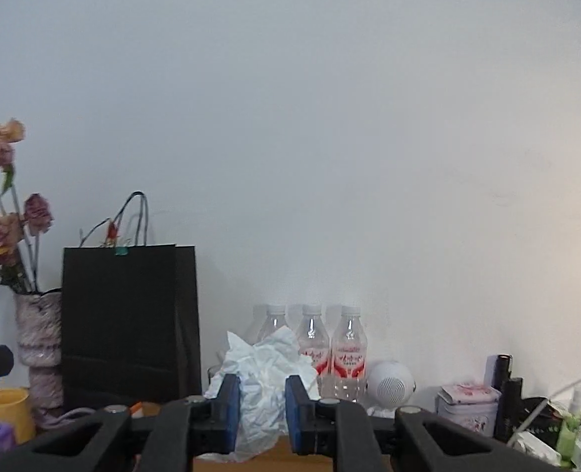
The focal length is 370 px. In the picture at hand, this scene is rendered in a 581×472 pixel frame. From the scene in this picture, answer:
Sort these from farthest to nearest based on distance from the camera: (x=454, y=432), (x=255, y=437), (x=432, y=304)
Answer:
(x=432, y=304) → (x=255, y=437) → (x=454, y=432)

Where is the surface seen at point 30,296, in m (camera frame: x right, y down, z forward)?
(-0.508, 0.100, 0.591)

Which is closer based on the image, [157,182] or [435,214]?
[435,214]

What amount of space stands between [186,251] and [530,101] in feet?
2.528

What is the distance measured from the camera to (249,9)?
28.54 inches

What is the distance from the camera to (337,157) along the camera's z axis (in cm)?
67.4

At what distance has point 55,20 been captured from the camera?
0.799 meters

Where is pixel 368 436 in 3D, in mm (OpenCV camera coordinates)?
(18, 44, 73)

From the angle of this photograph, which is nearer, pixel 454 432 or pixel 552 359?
pixel 454 432

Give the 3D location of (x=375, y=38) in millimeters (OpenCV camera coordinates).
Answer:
(181, -420, 688)

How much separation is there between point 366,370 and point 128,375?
424mm

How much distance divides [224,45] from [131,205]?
1.297 feet

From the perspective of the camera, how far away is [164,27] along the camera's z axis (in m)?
0.745

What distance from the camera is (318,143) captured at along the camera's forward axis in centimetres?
68.0

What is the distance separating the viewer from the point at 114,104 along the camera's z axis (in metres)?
0.741

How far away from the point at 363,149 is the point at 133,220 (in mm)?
457

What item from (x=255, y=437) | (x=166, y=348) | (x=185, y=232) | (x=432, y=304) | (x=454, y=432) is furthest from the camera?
(x=185, y=232)

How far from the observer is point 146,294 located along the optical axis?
578 mm

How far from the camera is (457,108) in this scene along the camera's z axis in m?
0.658

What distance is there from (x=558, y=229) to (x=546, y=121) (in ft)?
0.759

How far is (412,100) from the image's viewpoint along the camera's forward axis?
2.193 feet

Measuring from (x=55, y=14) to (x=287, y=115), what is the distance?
32.37 inches

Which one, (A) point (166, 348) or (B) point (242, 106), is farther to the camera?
(B) point (242, 106)
